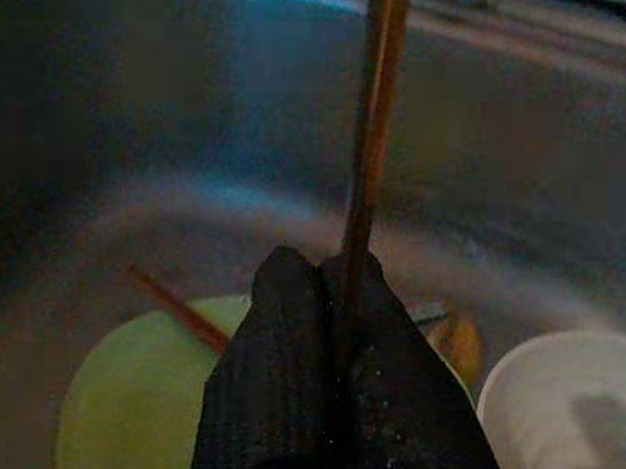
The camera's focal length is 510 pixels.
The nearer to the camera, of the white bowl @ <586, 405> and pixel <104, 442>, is pixel <104, 442>.
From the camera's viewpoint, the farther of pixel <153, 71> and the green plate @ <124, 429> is pixel <153, 71>.
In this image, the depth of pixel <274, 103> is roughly 32.1 centimetres.
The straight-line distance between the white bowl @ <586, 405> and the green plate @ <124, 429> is 25.6 centimetres.
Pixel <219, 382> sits 6.3 centimetres from the camera.
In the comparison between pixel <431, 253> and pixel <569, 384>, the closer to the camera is pixel <569, 384>.
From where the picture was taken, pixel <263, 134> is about 33.4 centimetres away.
